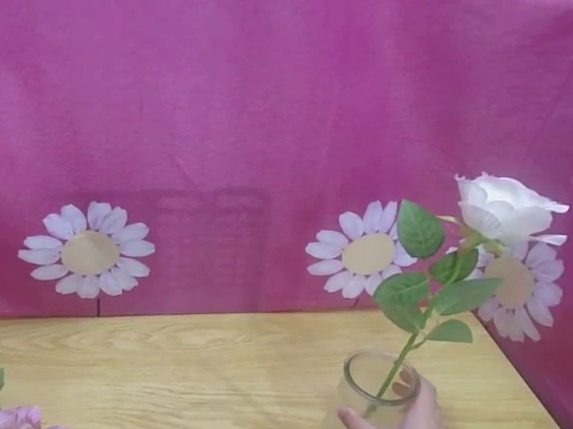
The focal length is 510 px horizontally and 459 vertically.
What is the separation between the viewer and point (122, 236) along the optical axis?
0.677 m

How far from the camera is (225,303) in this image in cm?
80.1

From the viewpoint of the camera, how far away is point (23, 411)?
21.72 inches

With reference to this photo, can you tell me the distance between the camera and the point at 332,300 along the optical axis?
2.738 feet

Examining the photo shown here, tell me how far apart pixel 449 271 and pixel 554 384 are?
364mm

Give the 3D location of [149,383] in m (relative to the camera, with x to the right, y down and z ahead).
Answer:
(-0.186, 0.257, 0.676)

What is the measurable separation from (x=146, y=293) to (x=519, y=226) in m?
0.510

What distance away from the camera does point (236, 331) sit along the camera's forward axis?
77.6cm

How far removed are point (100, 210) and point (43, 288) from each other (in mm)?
178

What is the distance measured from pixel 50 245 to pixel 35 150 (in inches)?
5.98

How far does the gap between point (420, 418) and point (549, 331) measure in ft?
1.111

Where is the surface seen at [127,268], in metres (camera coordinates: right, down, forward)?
(-0.230, 0.088, 0.713)

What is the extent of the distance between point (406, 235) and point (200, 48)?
31.1 cm

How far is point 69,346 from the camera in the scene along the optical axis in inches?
27.60

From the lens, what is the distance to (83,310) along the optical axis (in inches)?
29.11

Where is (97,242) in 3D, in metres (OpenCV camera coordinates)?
(-0.259, 0.043, 0.668)

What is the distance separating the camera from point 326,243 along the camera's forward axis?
74.7 cm

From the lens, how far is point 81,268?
26.92 inches
